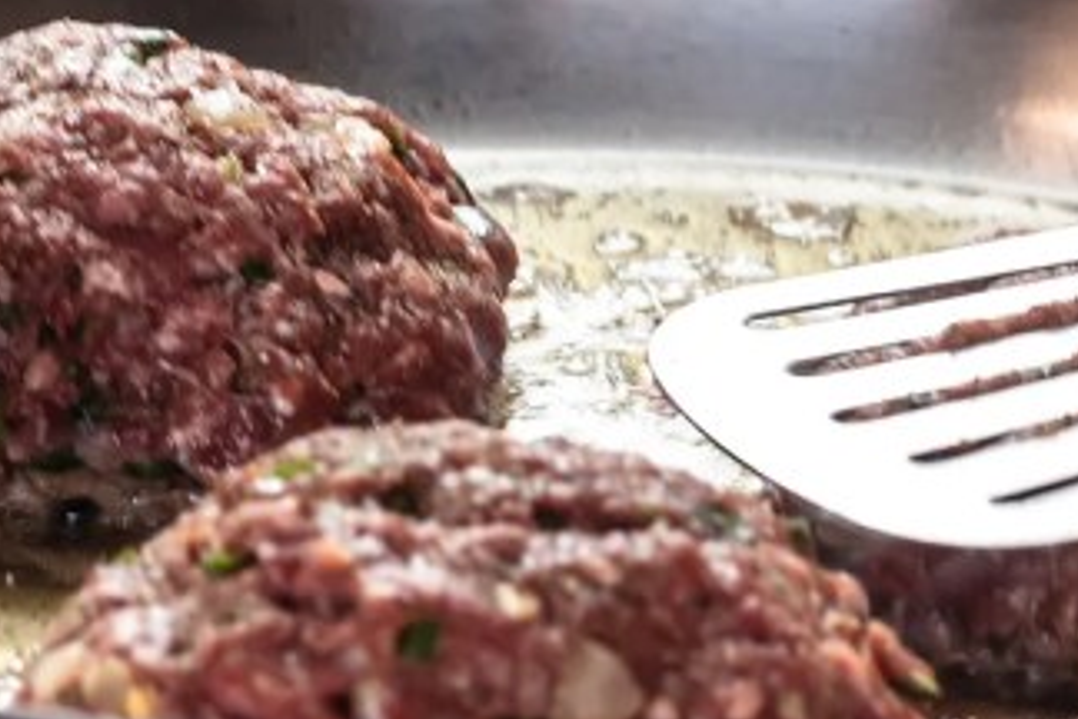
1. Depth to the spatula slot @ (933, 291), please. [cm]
I'd say 66.4 cm.
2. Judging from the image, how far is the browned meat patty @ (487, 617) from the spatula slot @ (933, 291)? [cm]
About 15.1 cm apart.
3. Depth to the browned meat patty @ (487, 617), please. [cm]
It's 52.8 cm away.
